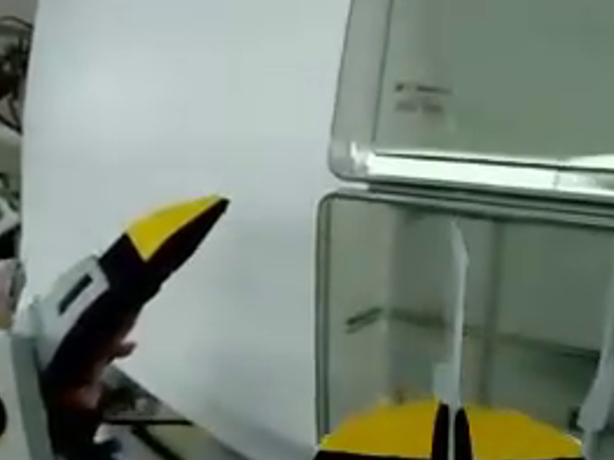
<question>I want to know how far the spot at pixel [241, 258] is from the camera. (in millimetres) Just the number.</question>
<answer>289</answer>
<question>What's the camera's distance to the spot at pixel [510, 115]? (in millimetres) Just the number.</question>
<answer>149</answer>
<question>Say how much deeper the spot at pixel [554, 332] sits than the spot at pixel [533, 120]. (in millimetres) Just the number.</question>
<answer>26</answer>
<question>How much distance separates the camera from the spot at pixel [440, 281]? (in millimetres) Just the number.</question>
<answer>202</answer>
<question>Check the photo: how much farther is the spot at pixel [166, 311] than the spot at pixel [393, 213]? (in millimetres) Just the number.</question>
<answer>145</answer>
